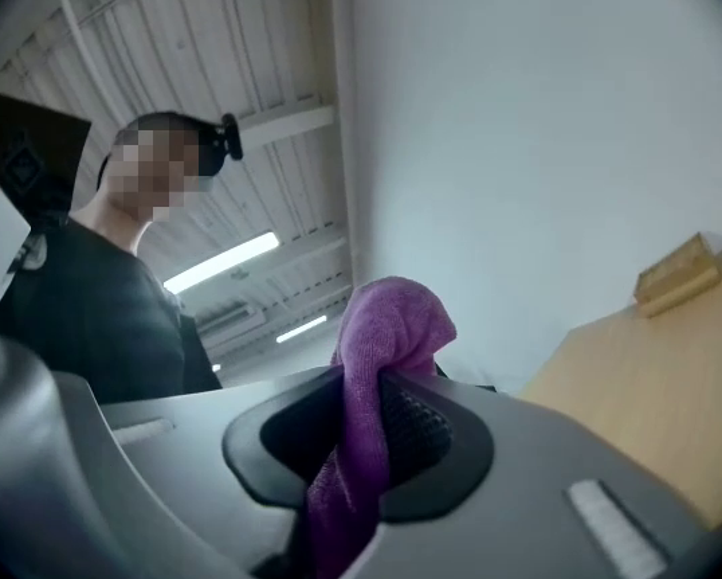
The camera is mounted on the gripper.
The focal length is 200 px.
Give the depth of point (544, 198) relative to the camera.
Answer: About 0.475 m.
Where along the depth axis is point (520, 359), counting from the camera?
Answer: About 0.916 m.
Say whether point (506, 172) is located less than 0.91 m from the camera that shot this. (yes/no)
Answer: Yes.
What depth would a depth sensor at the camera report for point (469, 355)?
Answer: About 1.401 m.
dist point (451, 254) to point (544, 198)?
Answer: About 0.602 m.
